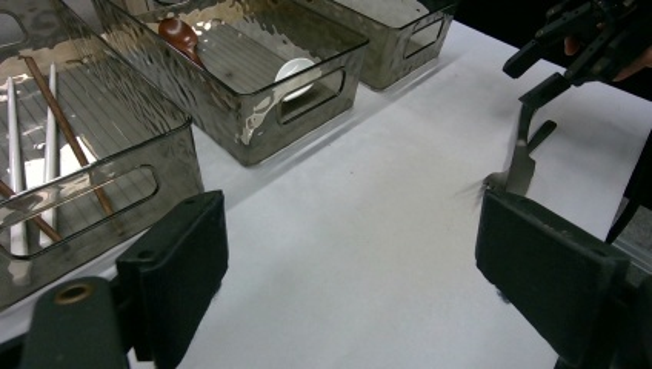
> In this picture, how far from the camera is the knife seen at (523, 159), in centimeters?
I'd say 33.8 cm.
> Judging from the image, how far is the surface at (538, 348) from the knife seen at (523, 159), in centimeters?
Looks like 18.7 cm.
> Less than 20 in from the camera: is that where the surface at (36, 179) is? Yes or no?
yes
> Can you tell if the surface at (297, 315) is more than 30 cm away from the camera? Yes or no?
no
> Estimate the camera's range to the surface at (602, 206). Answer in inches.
12.5 in or so.
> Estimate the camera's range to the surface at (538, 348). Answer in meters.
Around 0.223 m.
